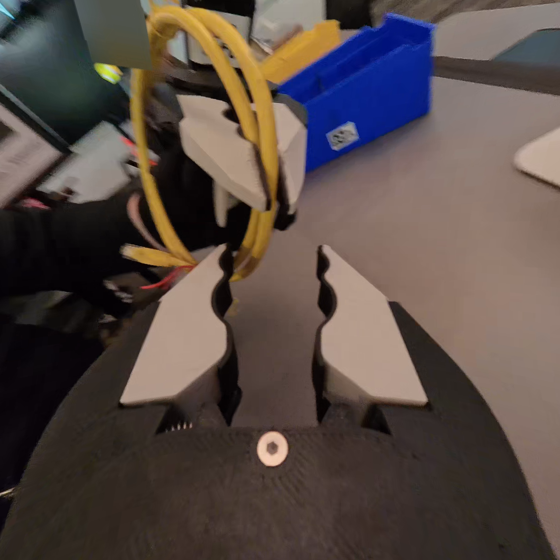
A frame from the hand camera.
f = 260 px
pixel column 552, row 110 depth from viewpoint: 28 centimeters
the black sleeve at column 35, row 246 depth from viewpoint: 33 centimeters
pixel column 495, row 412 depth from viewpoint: 17 centimeters
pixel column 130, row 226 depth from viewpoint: 29 centimeters
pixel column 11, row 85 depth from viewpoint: 275 centimeters
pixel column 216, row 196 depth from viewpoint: 14 centimeters
